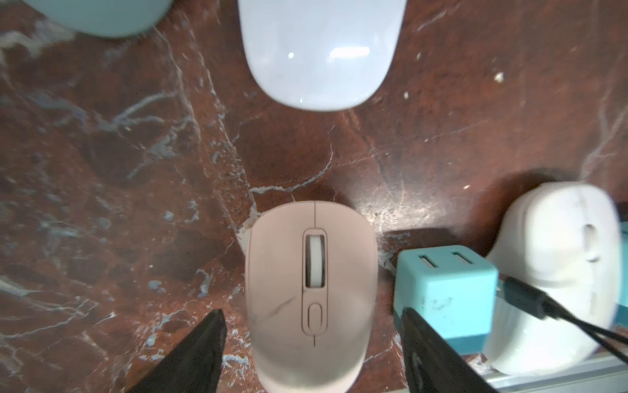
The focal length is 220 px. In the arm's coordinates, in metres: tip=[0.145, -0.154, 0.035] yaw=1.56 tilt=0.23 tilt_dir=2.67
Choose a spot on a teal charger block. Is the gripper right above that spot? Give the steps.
Teal charger block: pixel (442, 288)
Where the gripper would land: (312, 320)
Error right in the image ≈ 0.060 m
Error up in the image ≈ 0.010 m
Image right, in the arm's axes = (cos(yaw), sin(yaw)) = (cos(1.56), sin(1.56)) = (0.011, 1.000)
Image up, in the arm's axes = (-sin(yaw), cos(yaw)) = (-1.000, 0.011)
Move = error right · image right + error up · image up = 0.060 · (0.011, 1.000) + 0.010 · (-1.000, 0.011) = (-0.009, 0.060) m
Goal = tip + move = (0.145, -0.154) + (-0.009, 0.060) = (0.136, -0.094) m
Length of the move = √((-0.009)² + 0.060²) = 0.061 m
Lined up (within 0.02 m)? 0.061 ≥ 0.02, so no
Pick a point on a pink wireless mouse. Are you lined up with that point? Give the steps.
Pink wireless mouse: pixel (310, 288)
Where the gripper would land: (312, 320)
Error right in the image ≈ 0.000 m
Error up in the image ≈ 0.018 m
Image right, in the arm's axes = (cos(yaw), sin(yaw)) = (cos(1.56), sin(1.56)) = (0.011, 1.000)
Image up, in the arm's axes = (-sin(yaw), cos(yaw)) = (-1.000, 0.011)
Move = error right · image right + error up · image up = 0.000 · (0.011, 1.000) + 0.018 · (-1.000, 0.011) = (-0.018, 0.000) m
Goal = tip + move = (0.145, -0.154) + (-0.018, 0.000) = (0.127, -0.154) m
Length of the move = √((-0.018)² + 0.000²) = 0.018 m
Lined up (within 0.02 m)? 0.018 < 0.02, so yes
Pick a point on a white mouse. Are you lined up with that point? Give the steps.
White mouse: pixel (557, 271)
Where the gripper would land: (312, 320)
Error right in the image ≈ 0.113 m
Error up in the image ≈ 0.015 m
Image right, in the arm's axes = (cos(yaw), sin(yaw)) = (cos(1.56), sin(1.56)) = (0.011, 1.000)
Image up, in the arm's axes = (-sin(yaw), cos(yaw)) = (-1.000, 0.011)
Move = error right · image right + error up · image up = 0.113 · (0.011, 1.000) + 0.015 · (-1.000, 0.011) = (-0.014, 0.113) m
Goal = tip + move = (0.145, -0.154) + (-0.014, 0.113) = (0.131, -0.041) m
Length of the move = √((-0.014)² + 0.113²) = 0.114 m
Lined up (within 0.02 m)? 0.114 ≥ 0.02, so no
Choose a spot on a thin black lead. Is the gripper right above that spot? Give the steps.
Thin black lead: pixel (530, 300)
Where the gripper would land: (312, 320)
Error right in the image ≈ 0.096 m
Error up in the image ≈ 0.007 m
Image right, in the arm's axes = (cos(yaw), sin(yaw)) = (cos(1.56), sin(1.56)) = (0.011, 1.000)
Image up, in the arm's axes = (-sin(yaw), cos(yaw)) = (-1.000, 0.011)
Move = error right · image right + error up · image up = 0.096 · (0.011, 1.000) + 0.007 · (-1.000, 0.011) = (-0.006, 0.096) m
Goal = tip + move = (0.145, -0.154) + (-0.006, 0.096) = (0.139, -0.058) m
Length of the move = √((-0.006)² + 0.096²) = 0.096 m
Lined up (within 0.02 m)? 0.096 ≥ 0.02, so no
